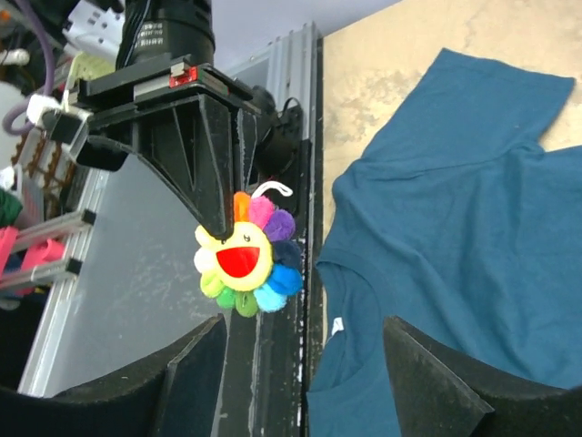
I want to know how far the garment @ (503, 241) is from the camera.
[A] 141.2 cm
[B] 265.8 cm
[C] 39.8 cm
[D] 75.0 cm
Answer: [C] 39.8 cm
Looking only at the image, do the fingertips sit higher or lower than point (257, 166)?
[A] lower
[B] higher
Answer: [A] lower
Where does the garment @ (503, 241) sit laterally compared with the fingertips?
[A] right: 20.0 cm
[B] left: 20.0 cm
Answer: [A] right: 20.0 cm
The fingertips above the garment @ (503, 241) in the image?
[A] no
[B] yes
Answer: [A] no
